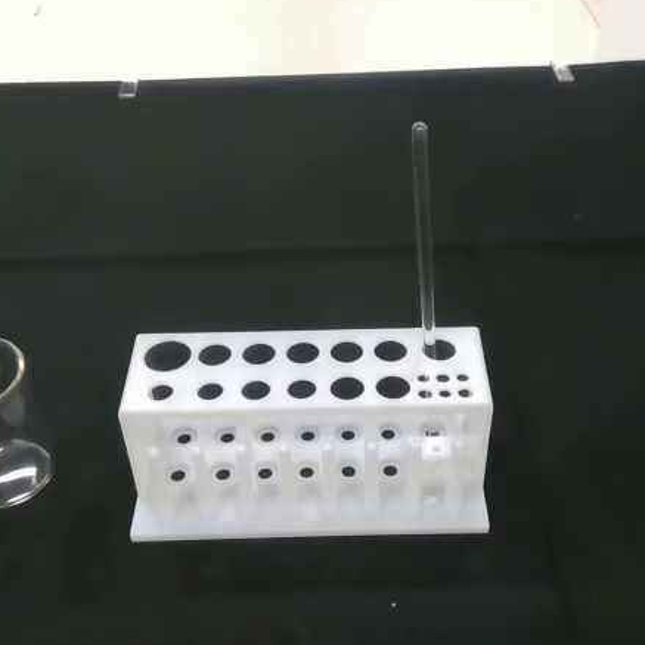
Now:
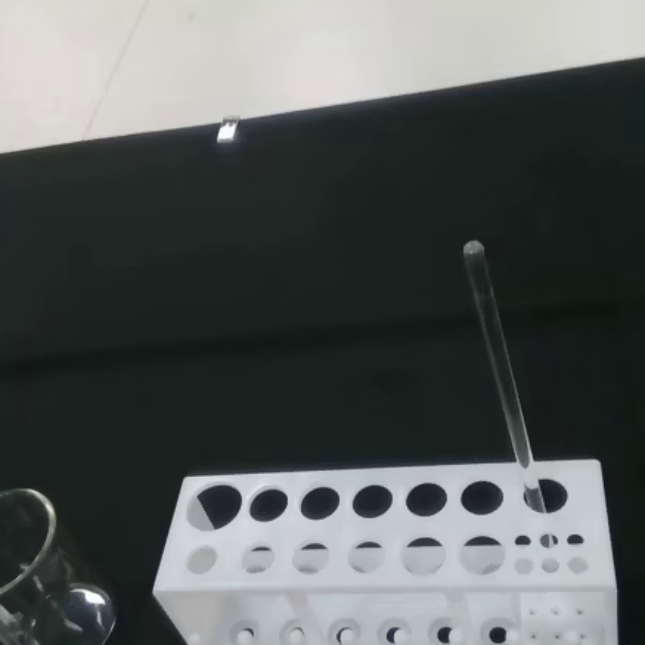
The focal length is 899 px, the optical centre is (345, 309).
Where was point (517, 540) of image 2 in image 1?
[419, 378]
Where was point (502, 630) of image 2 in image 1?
[392, 468]
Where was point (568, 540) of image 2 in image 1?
[458, 378]
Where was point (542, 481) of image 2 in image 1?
[436, 341]
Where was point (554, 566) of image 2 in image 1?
[447, 393]
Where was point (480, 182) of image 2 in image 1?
[362, 149]
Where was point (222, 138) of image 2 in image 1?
[123, 93]
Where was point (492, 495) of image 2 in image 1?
[398, 349]
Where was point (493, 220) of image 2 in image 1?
[375, 179]
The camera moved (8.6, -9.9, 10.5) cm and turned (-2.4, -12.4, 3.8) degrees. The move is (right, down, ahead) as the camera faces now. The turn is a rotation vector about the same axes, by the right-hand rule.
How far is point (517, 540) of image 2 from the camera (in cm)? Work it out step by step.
In image 1: (419, 378)
Lens distortion: small
With the camera's turn undone = (419, 378) rotated by (2.4, 12.4, -3.8) degrees = (625, 330)
Parallax in y = 330 - 540 = -210 px
Pixels from centre = 330 - 309 = 21 px
Depth = (focal length · move down - pixels from centre · move ahead) / parallax = (899 · (-9.9) - 21 · 10.5) / (-210) = (-8900.1 - 220.5) / (-210) = -9120.6 / (-210) = 43.4 cm
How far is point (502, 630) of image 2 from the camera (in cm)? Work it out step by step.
In image 1: (392, 468)
Lens distortion: small
With the camera's turn undone = (392, 468) rotated by (2.4, 12.4, -3.8) degrees = (601, 424)
Parallax in y = 424 - 630 = -206 px
Pixels from centre = 424 - 309 = 115 px
Depth = (focal length · move down - pixels from centre · move ahead) / parallax = (899 · (-9.9) - 115 · 10.5) / (-206) = (-8900.1 - 1207.5) / (-206) = -10107.6 / (-206) = 49.1 cm
